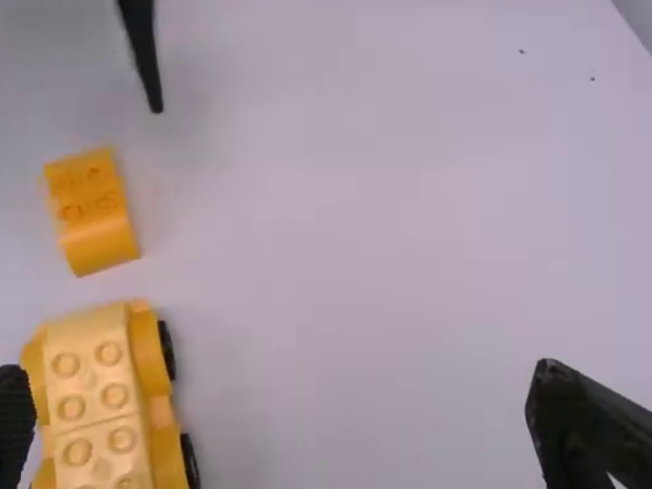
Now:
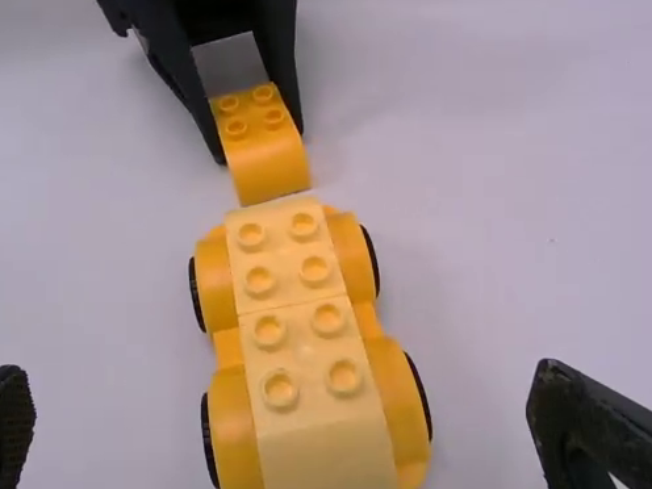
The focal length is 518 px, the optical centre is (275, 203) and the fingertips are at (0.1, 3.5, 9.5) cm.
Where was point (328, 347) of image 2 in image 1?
[119, 461]
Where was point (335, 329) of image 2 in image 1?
[126, 445]
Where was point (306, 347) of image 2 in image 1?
[103, 462]
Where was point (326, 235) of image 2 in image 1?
[126, 356]
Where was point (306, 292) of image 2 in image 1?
[107, 412]
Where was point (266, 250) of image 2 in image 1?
[77, 375]
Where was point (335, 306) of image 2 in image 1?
[128, 426]
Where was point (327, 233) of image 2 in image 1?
[127, 352]
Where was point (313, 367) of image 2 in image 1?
[106, 480]
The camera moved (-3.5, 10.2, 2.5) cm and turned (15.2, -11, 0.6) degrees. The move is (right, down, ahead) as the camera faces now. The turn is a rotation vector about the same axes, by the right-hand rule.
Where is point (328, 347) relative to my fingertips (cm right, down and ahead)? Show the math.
Match in image 1: (119, 461)
Lens distortion: small
Corrected for the turn = (119, 461) rotated by (-15.2, 11, -0.6) degrees = (208, 649)
Disparity in y = 649 − 347 = 302 px
Pixels from centre = 649 − 203 = 446 px
Depth = (focal length × move down − pixels from centre × move ahead) / disparity = (518 × 10.2 − 446 × 2.5) / 302 = (5283.6 − 1115) / 302 = 4168.6 / 302 = 13.8 cm
Right of the camera = (x − centre x) × depth / focal length = (328 − 275) × 13.8 / 518 = 1.4 cm
Down from the camera = (y − centre y) × depth / focal length = (347 − 203) × 13.8 / 518 = 3.8 cm
From the fingertips = (right, down, depth) − fingertips = (1.4, 3.8, 13.8) − (0.1, 3.5, 9.5) = (1.3, 0.3, 4.3) cm
Between the fingers? no
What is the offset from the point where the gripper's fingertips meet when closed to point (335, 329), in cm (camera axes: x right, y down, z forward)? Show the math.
Match in image 1: (126, 445)
Lens distortion: small
Corrected for the turn = (126, 445) rotated by (-15.2, 11, -0.6) degrees = (216, 628)
Disparity in y = 628 − 329 = 299 px
Pixels from centre = 628 − 203 = 425 px
Depth = (focal length × move down − pixels from centre × move ahead) / disparity = (518 × 10.2 − 425 × 2.5) / 299 = (5283.6 − 1062.5) / 299 = 4221.1 / 299 = 14.1 cm
Right of the camera = (x − centre x) × depth / focal length = (335 − 275) × 14.1 / 518 = 1.6 cm
Down from the camera = (y − centre y) × depth / focal length = (329 − 203) × 14.1 / 518 = 3.4 cm
From the fingertips = (right, down, depth) − fingertips = (1.6, 3.4, 14.1) − (0.1, 3.5, 9.5) = (1.5, -0.1, 4.6) cm
Between the fingers? no
